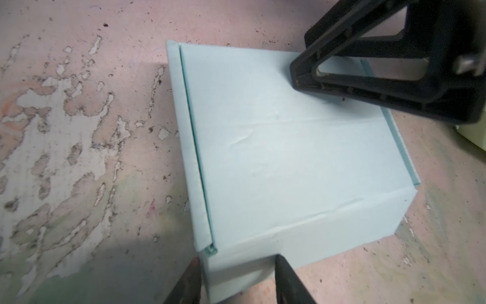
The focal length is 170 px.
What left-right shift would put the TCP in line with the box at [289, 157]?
3.1 centimetres to the right.
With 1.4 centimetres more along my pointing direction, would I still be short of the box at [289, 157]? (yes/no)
Yes.
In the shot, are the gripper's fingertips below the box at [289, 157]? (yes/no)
Yes.
